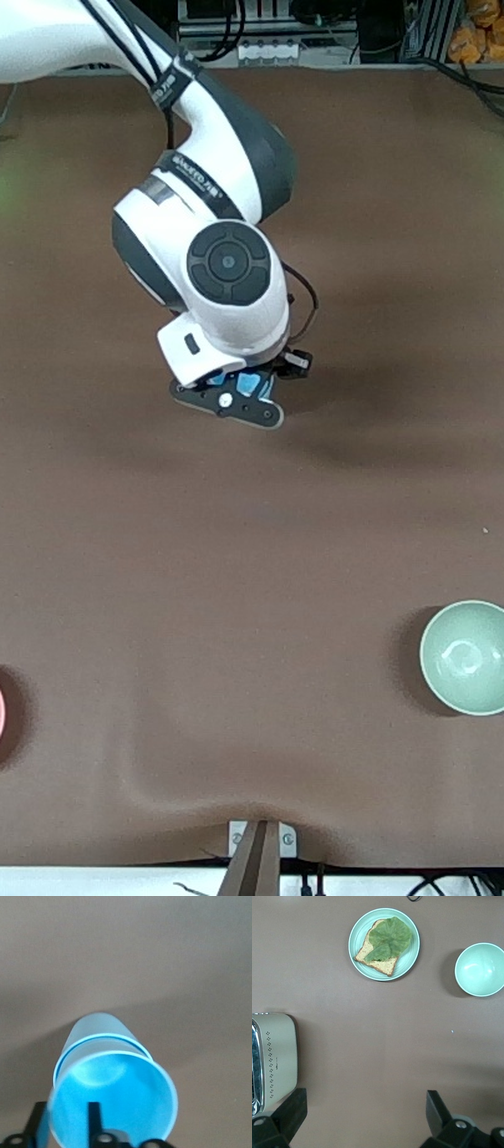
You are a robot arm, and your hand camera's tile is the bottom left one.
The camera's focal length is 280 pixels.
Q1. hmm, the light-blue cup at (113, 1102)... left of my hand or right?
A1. From the hand's current position, the light-blue cup at (113, 1102) is to the right.

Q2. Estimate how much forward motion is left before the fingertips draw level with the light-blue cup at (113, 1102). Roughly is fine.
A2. The along-axis distance from the fingertips to the light-blue cup at (113, 1102) works out to 58mm.

